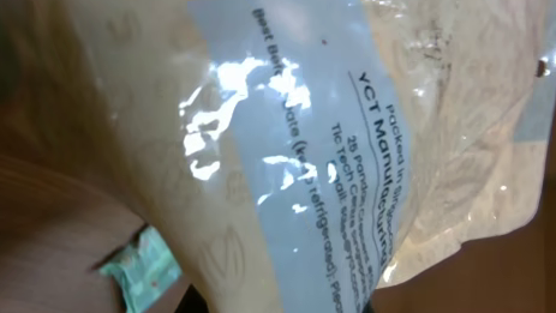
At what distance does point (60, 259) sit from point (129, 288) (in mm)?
80

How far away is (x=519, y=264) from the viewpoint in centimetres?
96.5

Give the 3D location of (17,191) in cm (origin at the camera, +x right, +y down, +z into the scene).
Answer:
(-27.6, 3.7, 40.4)

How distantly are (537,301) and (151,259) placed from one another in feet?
3.191

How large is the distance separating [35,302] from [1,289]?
0.113ft

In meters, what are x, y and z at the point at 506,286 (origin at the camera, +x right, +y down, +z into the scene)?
(0.523, 0.297, 0.915)

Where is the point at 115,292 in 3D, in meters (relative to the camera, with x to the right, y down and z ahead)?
(-0.186, 0.155, 0.444)

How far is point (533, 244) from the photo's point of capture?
3.346ft

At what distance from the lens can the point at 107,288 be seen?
1.443 feet

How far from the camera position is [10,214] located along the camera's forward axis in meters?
0.397

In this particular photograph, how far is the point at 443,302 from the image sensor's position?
30.72 inches

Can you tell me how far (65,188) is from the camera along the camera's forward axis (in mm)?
430

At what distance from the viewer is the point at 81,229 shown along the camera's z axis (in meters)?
0.433

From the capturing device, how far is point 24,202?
0.406 meters

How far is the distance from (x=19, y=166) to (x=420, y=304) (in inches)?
27.23

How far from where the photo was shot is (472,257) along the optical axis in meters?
0.860

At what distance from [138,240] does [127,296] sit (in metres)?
0.063
